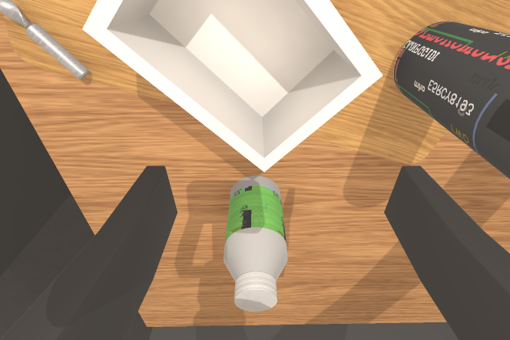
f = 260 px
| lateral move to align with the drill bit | Left 153 millimeters. |
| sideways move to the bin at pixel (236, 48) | Left 25 millimeters. |
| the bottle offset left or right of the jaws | Left 12 millimeters. |
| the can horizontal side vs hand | Right. |
